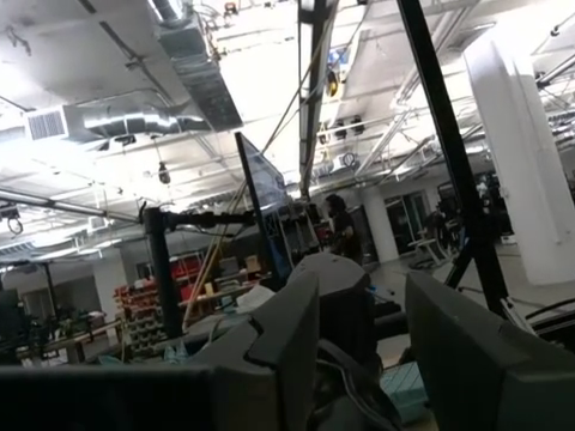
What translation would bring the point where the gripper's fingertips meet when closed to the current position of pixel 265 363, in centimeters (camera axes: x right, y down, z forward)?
(-2.5, 0.2, -4.9)

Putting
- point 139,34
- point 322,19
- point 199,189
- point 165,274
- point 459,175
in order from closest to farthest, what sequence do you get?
point 459,175
point 165,274
point 322,19
point 139,34
point 199,189

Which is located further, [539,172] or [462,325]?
[539,172]

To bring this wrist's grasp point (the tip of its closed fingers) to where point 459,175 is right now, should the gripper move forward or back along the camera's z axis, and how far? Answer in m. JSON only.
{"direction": "forward", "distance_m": 0.611}

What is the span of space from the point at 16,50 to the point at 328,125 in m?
3.11

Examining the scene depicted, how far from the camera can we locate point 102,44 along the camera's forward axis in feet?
9.49

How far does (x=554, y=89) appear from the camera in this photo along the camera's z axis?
454.0 cm

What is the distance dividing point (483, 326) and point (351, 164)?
5145mm

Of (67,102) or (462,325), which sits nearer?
(462,325)

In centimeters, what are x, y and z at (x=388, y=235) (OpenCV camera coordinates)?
(128.9, 25.1, 481.7)

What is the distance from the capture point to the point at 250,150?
1.09 meters

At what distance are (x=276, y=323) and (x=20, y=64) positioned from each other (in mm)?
3560

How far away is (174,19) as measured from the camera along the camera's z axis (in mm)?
2388

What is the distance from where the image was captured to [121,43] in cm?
291.4

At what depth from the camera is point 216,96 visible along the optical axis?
126.32 inches

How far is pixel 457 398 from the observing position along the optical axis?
0.230ft

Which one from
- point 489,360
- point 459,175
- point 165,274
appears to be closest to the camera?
point 489,360

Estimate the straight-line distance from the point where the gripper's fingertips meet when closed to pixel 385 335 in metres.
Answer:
0.94

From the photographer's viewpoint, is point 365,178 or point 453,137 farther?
point 365,178

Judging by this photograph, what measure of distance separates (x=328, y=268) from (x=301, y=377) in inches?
8.74

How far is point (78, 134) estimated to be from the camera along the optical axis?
10.993 ft

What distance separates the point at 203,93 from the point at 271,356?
10.798 ft

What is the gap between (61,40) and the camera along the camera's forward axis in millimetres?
2775

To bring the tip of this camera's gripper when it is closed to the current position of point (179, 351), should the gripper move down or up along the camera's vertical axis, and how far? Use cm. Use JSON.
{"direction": "down", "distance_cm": 17.6}

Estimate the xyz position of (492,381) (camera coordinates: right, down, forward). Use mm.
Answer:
(32, 26, 57)

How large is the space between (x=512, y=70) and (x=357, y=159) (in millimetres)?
2198

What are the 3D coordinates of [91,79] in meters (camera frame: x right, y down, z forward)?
(-1.520, -1.064, 3.202)
